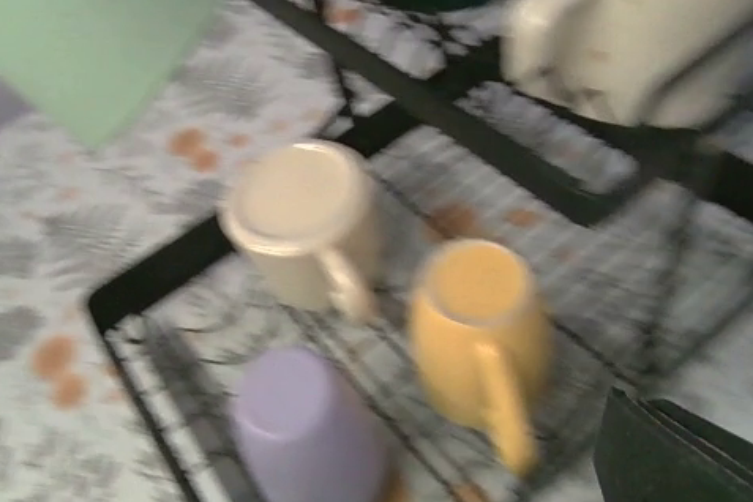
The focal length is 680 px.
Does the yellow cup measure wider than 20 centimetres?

no

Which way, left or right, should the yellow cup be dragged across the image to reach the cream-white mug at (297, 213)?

left

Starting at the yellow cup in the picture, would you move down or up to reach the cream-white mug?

up

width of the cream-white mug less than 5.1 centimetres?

no

